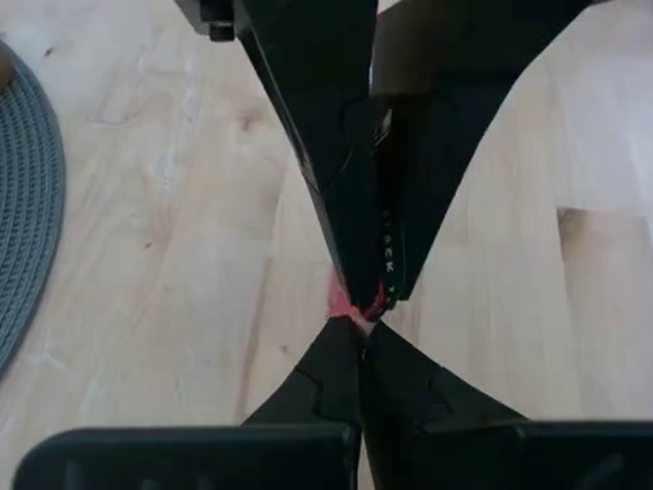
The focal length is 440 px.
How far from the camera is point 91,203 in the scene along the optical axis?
213 mm

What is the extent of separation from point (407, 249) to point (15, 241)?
0.632 feet

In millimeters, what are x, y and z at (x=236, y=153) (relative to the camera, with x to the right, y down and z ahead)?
(-49, -49, 234)

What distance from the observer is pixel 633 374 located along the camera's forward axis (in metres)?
0.196

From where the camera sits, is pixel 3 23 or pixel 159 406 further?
pixel 3 23

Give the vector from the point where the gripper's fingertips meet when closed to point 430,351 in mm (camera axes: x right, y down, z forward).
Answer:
(40, 26, 83)

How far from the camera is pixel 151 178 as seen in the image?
8.77 inches

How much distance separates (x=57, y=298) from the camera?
19.1 cm

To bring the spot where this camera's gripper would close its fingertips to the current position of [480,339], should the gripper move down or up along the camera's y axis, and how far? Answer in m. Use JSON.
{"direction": "down", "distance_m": 0.022}

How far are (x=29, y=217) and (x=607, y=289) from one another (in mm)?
280

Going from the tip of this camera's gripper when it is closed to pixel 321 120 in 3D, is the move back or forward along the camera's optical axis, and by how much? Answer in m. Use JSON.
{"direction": "back", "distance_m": 0.029}

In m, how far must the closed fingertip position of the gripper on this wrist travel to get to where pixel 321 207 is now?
0.033

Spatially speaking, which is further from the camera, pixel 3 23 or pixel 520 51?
pixel 3 23

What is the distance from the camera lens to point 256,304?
7.72 inches

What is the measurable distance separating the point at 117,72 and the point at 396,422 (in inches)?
10.35

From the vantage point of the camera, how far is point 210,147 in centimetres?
23.4

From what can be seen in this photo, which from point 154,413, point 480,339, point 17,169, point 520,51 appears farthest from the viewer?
point 17,169

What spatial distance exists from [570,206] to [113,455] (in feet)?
0.817

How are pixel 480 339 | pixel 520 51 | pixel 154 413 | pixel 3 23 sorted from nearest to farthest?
pixel 520 51 → pixel 154 413 → pixel 480 339 → pixel 3 23

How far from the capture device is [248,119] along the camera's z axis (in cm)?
24.5

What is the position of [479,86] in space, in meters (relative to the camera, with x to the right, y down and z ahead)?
(0.029, -0.030, 0.084)

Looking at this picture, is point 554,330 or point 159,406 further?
point 554,330

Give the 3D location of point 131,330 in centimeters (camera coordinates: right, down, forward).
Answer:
(-8.5, 3.7, 18.7)

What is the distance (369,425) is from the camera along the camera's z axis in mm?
87

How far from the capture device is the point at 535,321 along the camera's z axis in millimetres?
203

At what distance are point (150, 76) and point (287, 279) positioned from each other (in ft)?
0.502
